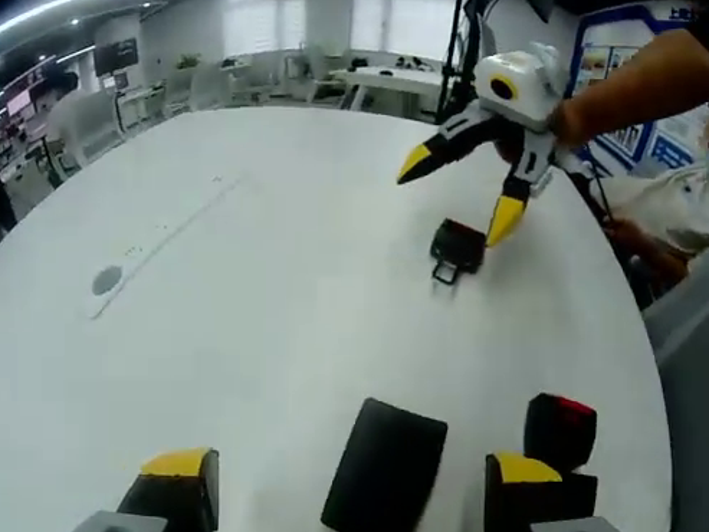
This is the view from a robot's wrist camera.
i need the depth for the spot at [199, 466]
Approximately 2.9 inches

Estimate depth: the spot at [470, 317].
Approximately 9.4 inches

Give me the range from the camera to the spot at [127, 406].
Approximately 5.9 inches

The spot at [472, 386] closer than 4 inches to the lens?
No

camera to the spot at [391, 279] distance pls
Approximately 10.4 inches

